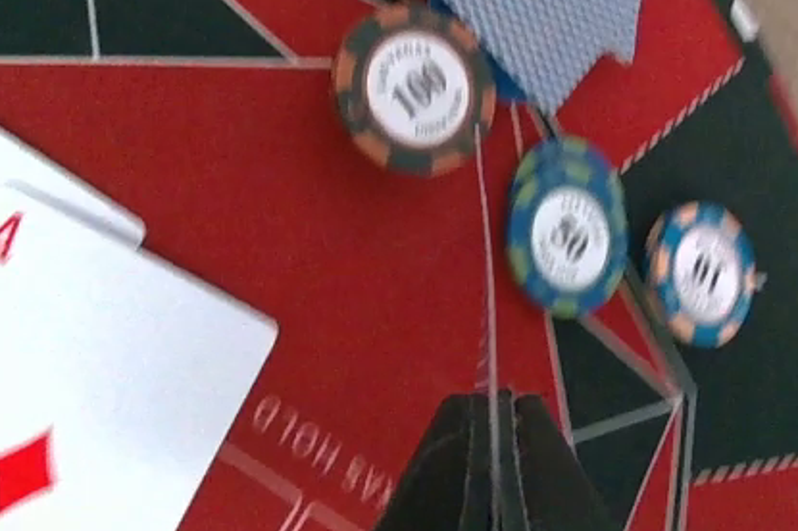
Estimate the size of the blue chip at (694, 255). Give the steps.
Real span ≈ 4.2 cm
Endpoints: (673, 210), (733, 336)
Apparent span = √((733 - 673)² + (336 - 210)²) = 140 px
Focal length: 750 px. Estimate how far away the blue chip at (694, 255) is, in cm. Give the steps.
Distance from the camera = focal length × real span / apparent span = 750 × 4.2 / 140 = 22.5 cm
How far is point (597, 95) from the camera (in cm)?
22.5
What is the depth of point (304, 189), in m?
0.172
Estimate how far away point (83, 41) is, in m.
0.152
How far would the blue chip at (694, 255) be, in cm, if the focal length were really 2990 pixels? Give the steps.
Distance from the camera = focal length × real span / apparent span = 2990 × 4.2 / 140 = 89.7 cm
